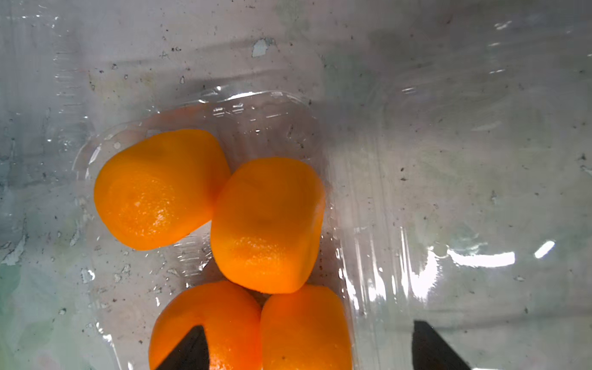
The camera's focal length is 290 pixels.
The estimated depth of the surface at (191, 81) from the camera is 8.3 inches.
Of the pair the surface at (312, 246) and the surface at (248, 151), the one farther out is the surface at (248, 151).
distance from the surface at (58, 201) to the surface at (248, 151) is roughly 6.6 inches
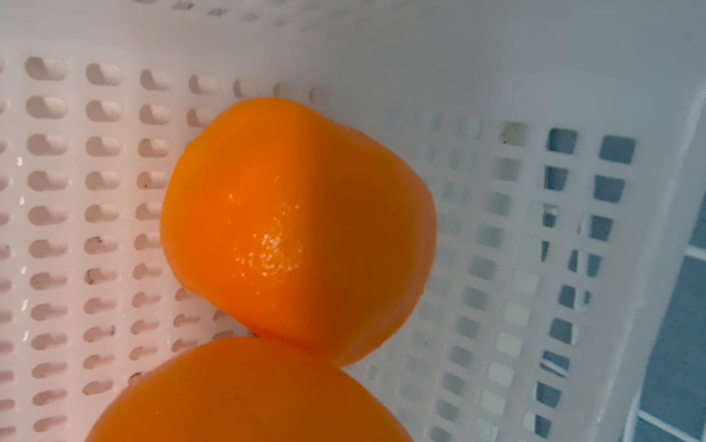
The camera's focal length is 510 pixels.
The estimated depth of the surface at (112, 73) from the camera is 5.9 inches.
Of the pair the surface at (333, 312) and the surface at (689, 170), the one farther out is the surface at (689, 170).
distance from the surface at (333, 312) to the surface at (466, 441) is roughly 4.0 inches
